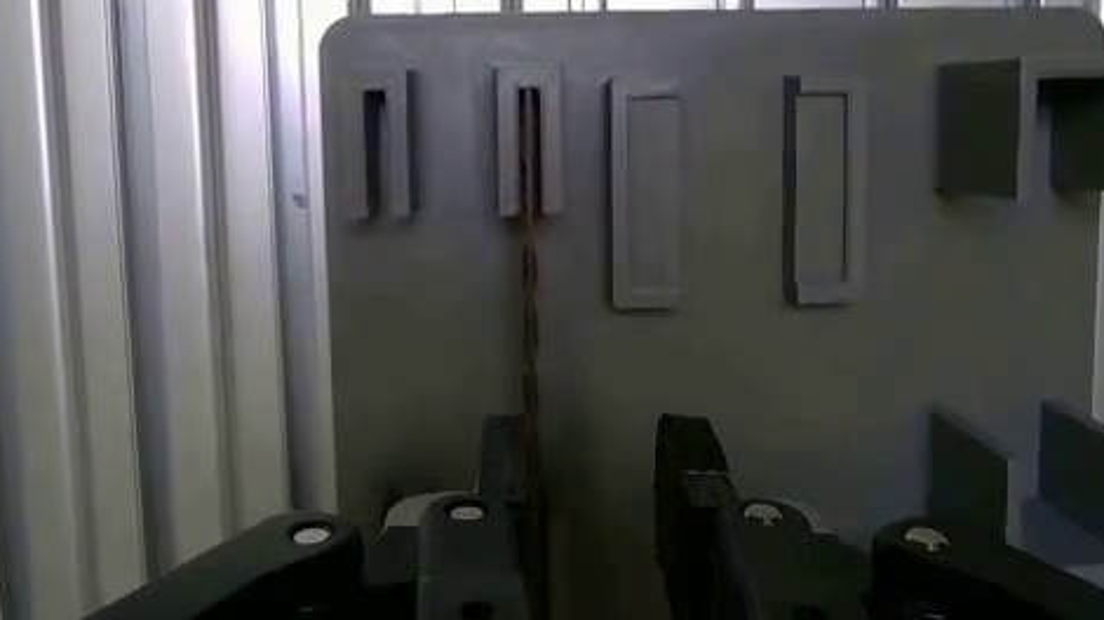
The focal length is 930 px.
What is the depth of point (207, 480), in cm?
25.0
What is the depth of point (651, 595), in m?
0.252
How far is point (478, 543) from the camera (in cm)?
10.6
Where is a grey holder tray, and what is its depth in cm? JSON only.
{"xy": [818, 221], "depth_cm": 23.6}
